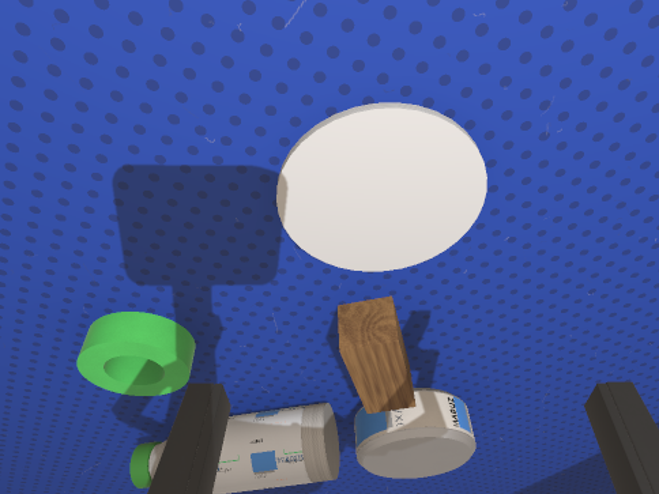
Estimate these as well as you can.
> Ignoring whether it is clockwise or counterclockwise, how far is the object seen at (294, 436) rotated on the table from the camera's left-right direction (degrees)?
13
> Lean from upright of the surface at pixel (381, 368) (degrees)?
90
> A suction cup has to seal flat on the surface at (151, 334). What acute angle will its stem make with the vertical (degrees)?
90
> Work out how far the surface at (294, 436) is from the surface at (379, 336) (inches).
5
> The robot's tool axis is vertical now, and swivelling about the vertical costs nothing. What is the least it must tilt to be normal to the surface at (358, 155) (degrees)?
0
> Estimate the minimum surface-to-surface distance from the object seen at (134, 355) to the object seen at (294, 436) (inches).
2
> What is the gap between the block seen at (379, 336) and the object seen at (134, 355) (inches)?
3
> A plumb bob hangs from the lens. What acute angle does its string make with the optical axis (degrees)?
46
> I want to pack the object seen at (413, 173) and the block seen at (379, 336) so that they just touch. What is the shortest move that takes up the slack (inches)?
1
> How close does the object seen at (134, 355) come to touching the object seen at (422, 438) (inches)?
5
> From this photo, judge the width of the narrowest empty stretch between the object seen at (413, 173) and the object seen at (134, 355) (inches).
4
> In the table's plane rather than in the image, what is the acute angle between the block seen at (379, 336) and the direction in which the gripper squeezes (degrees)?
79
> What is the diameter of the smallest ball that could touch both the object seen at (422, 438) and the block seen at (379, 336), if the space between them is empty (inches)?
1
